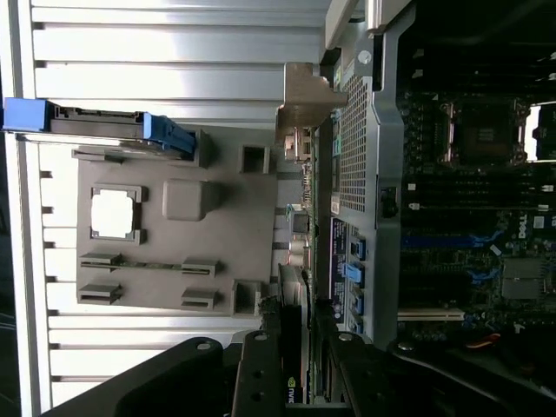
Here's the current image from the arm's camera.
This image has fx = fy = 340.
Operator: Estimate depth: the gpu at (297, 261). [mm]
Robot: Approximately 161 mm.
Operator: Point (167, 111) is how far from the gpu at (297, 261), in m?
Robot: That's roughly 0.288 m.
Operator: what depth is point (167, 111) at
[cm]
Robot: Roughly 37.8 cm.
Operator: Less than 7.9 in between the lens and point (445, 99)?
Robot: nope
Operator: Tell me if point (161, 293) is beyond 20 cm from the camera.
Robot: yep
